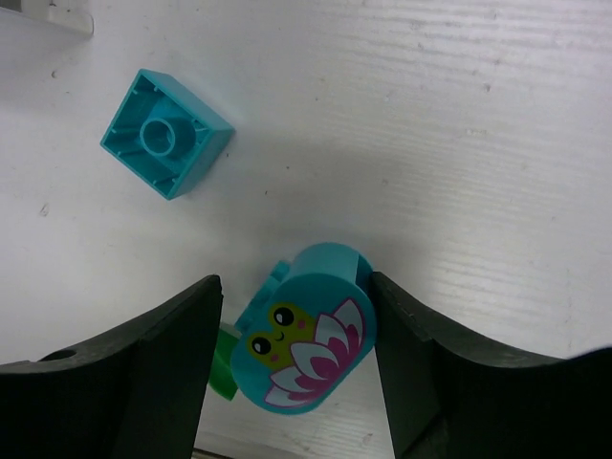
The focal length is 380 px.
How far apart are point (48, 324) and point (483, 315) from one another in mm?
208

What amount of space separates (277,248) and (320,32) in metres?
0.082

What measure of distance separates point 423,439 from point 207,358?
0.074m

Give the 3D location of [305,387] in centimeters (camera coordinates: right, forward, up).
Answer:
(-0.1, 12.9, -5.3)

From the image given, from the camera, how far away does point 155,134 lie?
0.133 m

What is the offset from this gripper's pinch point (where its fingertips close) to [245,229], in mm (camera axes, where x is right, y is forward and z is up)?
(-21, 7, 21)

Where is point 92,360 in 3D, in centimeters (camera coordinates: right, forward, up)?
(-3.8, 6.7, -2.3)

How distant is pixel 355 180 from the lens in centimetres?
14.3

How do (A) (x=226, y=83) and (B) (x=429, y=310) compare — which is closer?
(B) (x=429, y=310)

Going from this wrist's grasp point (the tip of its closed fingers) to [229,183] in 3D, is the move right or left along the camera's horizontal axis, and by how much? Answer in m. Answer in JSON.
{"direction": "left", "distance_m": 0.026}

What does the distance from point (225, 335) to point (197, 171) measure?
74 millimetres

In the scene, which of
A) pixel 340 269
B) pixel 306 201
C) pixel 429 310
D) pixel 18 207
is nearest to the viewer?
pixel 429 310

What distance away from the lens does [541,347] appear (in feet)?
0.487

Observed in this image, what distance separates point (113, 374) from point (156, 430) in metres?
0.027

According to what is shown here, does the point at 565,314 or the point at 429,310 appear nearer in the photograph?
the point at 429,310

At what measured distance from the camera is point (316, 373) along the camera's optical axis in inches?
5.01

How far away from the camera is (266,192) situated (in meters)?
0.151

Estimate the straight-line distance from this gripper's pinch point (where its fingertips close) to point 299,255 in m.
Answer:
0.011

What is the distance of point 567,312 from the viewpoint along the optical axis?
0.143 meters

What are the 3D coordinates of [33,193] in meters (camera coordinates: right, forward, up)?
(-0.125, 0.170, 0.018)

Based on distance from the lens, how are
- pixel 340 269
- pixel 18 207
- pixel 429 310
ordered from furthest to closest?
pixel 18 207, pixel 340 269, pixel 429 310

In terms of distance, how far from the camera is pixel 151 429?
0.082m

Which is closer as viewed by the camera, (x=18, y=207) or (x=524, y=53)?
(x=524, y=53)

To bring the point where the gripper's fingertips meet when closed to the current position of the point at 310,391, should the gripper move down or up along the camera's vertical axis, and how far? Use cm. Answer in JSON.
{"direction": "down", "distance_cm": 3.6}

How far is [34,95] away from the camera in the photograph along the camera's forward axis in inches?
6.15

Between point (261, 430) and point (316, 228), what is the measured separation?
0.360 feet

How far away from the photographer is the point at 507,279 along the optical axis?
143 millimetres
